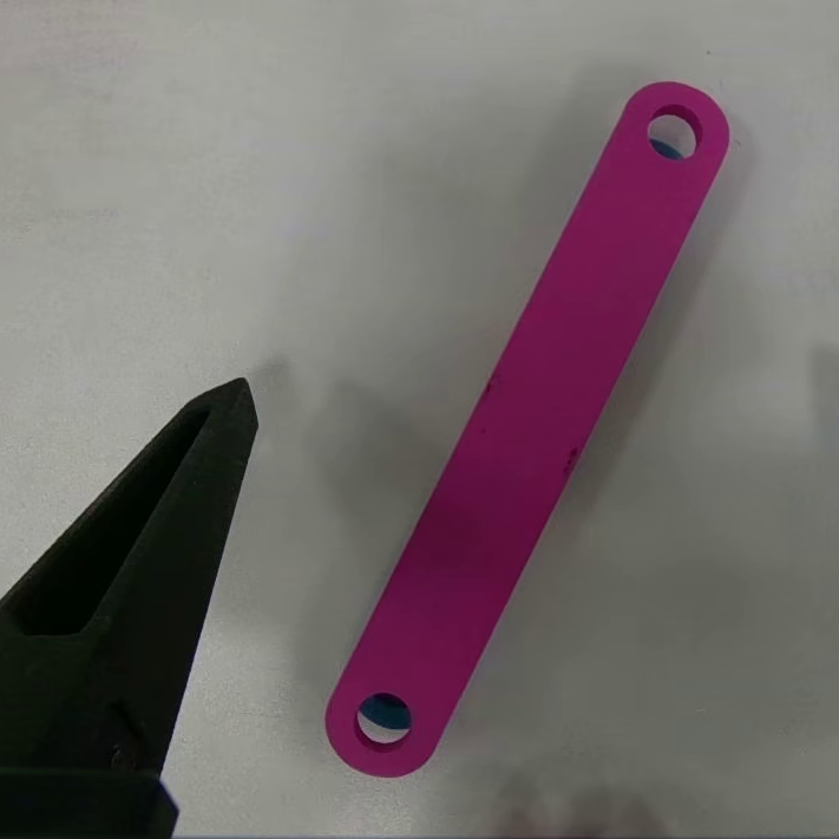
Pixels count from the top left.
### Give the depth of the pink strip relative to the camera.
13.2 centimetres

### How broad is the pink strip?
1.9 centimetres

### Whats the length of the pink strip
13.2 centimetres

